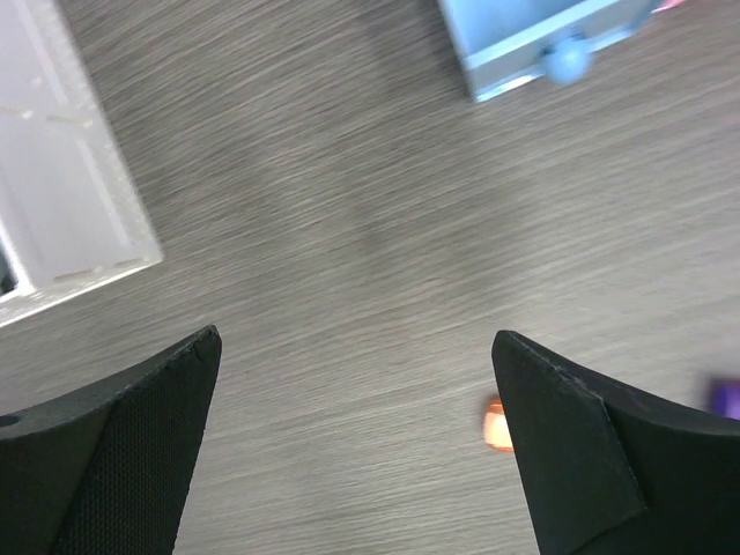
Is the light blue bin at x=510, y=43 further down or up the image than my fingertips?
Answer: up
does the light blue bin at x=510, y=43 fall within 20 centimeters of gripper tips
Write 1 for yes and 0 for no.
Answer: 1
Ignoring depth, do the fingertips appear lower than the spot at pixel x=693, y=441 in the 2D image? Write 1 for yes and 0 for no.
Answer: 0
